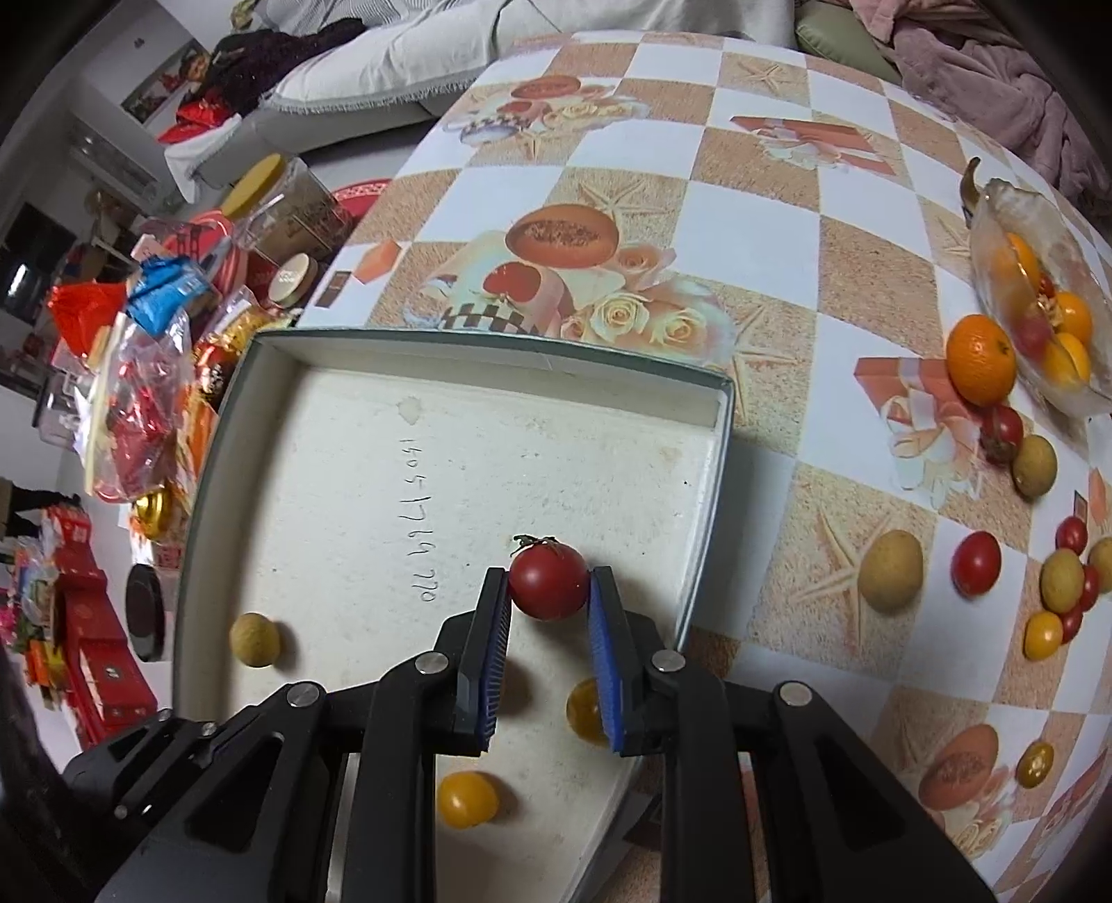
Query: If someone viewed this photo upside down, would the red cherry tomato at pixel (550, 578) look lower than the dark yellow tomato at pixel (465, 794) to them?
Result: Yes.
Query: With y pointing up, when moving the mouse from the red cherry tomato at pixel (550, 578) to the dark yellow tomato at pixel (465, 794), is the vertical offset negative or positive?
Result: Negative.
